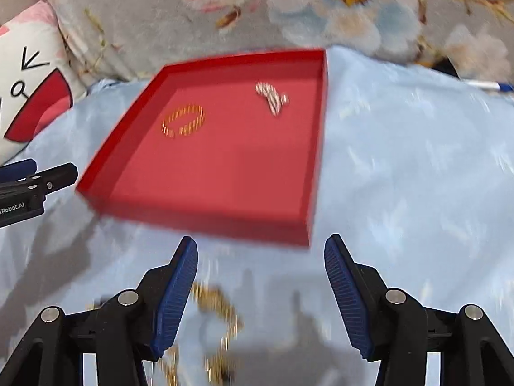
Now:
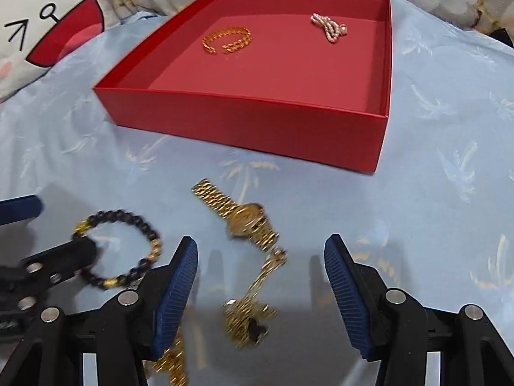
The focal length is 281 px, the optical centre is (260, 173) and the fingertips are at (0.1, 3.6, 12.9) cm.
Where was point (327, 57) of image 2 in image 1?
[271, 132]
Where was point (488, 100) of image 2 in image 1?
[424, 150]
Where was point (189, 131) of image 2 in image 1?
[158, 219]
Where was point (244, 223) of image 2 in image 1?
[211, 302]
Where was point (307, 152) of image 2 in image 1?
[254, 233]
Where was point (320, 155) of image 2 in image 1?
[265, 236]
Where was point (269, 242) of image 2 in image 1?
[231, 313]
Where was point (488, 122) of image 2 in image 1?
[423, 174]
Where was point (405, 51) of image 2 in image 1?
[342, 113]
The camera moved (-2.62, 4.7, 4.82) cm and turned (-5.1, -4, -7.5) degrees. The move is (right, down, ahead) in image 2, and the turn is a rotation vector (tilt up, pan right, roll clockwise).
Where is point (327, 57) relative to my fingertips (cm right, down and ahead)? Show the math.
In image 1: (271, 132)
Lens distortion: too large to triangulate
Depth by eye ≈ 25.6 cm
Right of the camera ≈ 6.6 cm
Down from the camera ≈ -11.5 cm
Offset = (right, down, depth) - fingertips = (6.6, -11.5, 25.6) - (0.1, 3.6, 12.9) = (6.5, -15.1, 12.7) cm
Would closing now pinch that exact spot? no
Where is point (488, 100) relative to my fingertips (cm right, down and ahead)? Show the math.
In image 1: (424, 150)
Lens distortion: too large to triangulate
Depth by eye ≈ 19.6 cm
Right of the camera ≈ 21.9 cm
Down from the camera ≈ -7.0 cm
Offset = (right, down, depth) - fingertips = (21.9, -7.0, 19.6) - (0.1, 3.6, 12.9) = (21.8, -10.6, 6.7) cm
Would closing now pinch that exact spot? no
